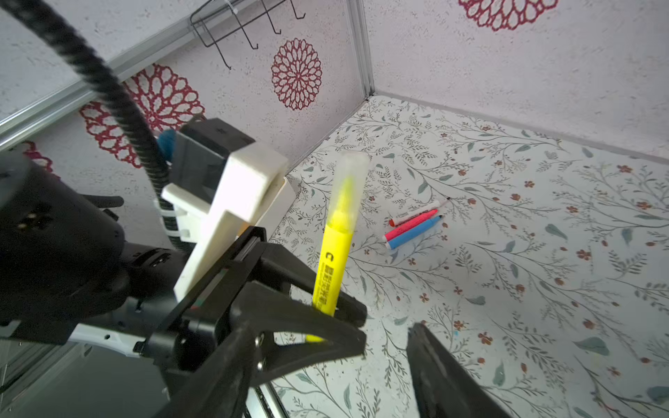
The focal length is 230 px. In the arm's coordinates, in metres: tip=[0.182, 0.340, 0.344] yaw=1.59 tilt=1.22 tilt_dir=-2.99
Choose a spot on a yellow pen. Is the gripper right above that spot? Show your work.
Yellow pen: at (333, 260)
Going straight down, the gripper lands at: (406, 399)
Error right in the image ≈ 0.000 m
Error up in the image ≈ 0.037 m
Image right, in the arm's axes = (cos(yaw), sin(yaw)) = (cos(1.59), sin(1.59)) = (-0.019, 1.000)
Image up, in the arm's axes = (-sin(yaw), cos(yaw)) = (-1.000, -0.019)
Move = error right * image right + error up * image up = 0.000 * (-0.019, 1.000) + 0.037 * (-1.000, -0.019) = (-0.037, -0.001) m
Goal = tip + move = (0.182, 0.340) + (-0.037, -0.001) = (0.145, 0.339) m
Distance to move = sqrt((-0.037)^2 + (-0.001)^2) = 0.037 m
Lined up (within 0.02 m)? 0.037 >= 0.02, so no
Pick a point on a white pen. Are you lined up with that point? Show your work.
White pen: at (416, 213)
Going straight down, the gripper lands at: (406, 399)
Error right in the image ≈ 0.081 m
Error up in the image ≈ 0.277 m
Image right, in the arm's axes = (cos(yaw), sin(yaw)) = (cos(1.59), sin(1.59)) = (-0.019, 1.000)
Image up, in the arm's axes = (-sin(yaw), cos(yaw)) = (-1.000, -0.019)
Move = error right * image right + error up * image up = 0.081 * (-0.019, 1.000) + 0.277 * (-1.000, -0.019) = (-0.279, 0.076) m
Goal = tip + move = (0.182, 0.340) + (-0.279, 0.076) = (-0.097, 0.416) m
Distance to move = sqrt((-0.279)^2 + 0.076^2) = 0.289 m
Lined up (within 0.02 m)? 0.289 >= 0.02, so no
